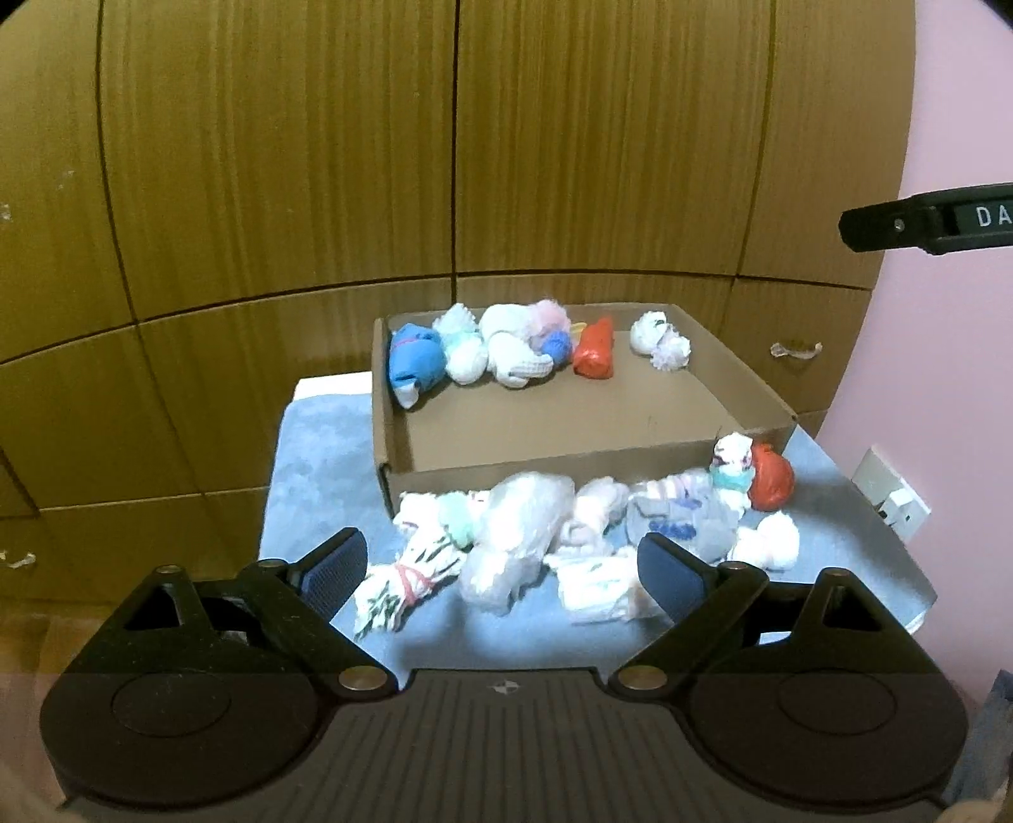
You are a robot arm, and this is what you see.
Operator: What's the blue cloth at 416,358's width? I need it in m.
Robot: 0.05 metres
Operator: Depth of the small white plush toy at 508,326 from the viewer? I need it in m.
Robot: 0.43 metres
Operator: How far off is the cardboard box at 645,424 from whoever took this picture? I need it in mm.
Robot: 394 millimetres
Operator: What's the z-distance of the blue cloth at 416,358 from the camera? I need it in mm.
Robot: 381 millimetres
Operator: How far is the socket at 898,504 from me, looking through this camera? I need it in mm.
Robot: 539 millimetres
